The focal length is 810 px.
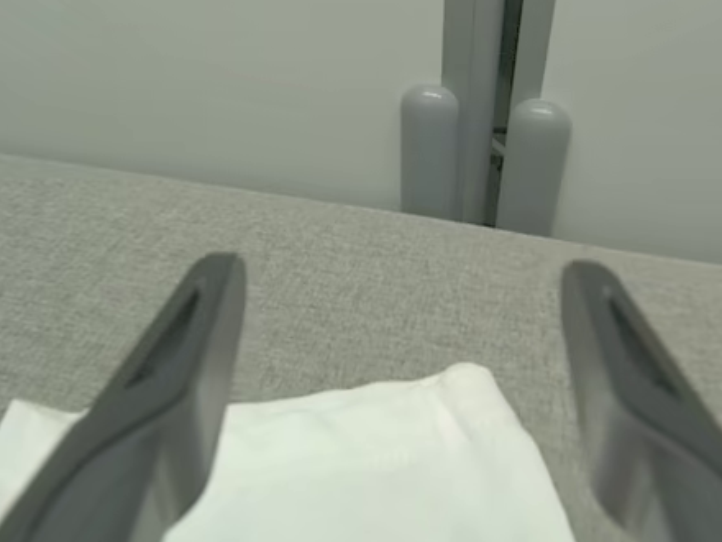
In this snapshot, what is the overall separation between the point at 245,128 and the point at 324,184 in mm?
70

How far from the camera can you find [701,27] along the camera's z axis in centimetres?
44.3

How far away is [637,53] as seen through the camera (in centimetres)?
46.4

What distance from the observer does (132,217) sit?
26.5 centimetres

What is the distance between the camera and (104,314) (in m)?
0.222

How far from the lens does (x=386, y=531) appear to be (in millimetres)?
168

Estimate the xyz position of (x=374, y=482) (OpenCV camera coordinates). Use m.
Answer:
(0.003, 0.045, 0.176)

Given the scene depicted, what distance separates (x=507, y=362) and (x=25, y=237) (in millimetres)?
152

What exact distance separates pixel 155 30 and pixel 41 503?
52.6cm

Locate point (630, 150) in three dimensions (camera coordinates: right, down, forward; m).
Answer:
(0.176, -0.079, 0.511)

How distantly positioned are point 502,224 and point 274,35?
0.203 meters

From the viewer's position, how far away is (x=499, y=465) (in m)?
0.178

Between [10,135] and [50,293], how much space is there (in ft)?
1.588

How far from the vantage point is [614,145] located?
0.511 m

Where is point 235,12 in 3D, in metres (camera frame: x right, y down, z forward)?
(-0.081, -0.169, 0.522)

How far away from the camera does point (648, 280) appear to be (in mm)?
244

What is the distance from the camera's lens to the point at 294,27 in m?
0.519

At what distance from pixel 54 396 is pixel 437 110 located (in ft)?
1.203
